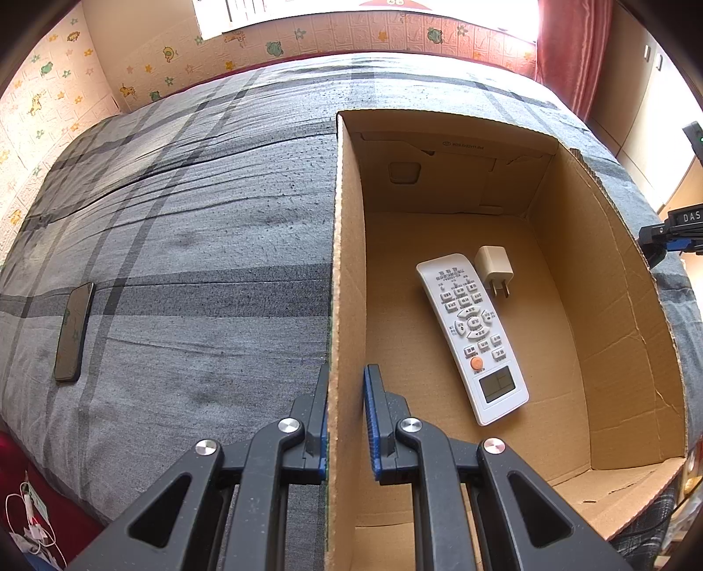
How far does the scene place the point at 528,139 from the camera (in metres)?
0.173

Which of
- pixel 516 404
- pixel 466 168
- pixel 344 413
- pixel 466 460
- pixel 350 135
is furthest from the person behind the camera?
pixel 466 168

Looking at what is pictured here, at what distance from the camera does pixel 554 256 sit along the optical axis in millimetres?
212

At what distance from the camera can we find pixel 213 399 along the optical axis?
0.624 feet

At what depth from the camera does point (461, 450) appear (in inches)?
2.75

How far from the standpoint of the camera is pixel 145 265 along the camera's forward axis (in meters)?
0.268

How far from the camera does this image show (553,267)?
0.707ft

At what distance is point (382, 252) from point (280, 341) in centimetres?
11.9

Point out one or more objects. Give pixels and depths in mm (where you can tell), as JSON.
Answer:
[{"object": "white remote", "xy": [472, 334], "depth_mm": 180}, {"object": "cardboard box", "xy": [615, 281]}]

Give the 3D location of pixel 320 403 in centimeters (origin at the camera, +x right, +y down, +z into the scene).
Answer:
(-0.9, 3.5, 8.9)

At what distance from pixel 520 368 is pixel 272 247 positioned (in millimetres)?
252

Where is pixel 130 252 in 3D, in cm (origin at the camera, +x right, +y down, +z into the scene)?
(-30.2, -7.1, 28.2)

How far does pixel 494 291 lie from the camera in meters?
0.209

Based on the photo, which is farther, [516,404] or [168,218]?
[168,218]

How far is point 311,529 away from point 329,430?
0.136 meters

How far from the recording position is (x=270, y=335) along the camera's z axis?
0.215 m

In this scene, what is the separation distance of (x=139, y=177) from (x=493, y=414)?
0.656 metres

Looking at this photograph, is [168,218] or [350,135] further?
[168,218]
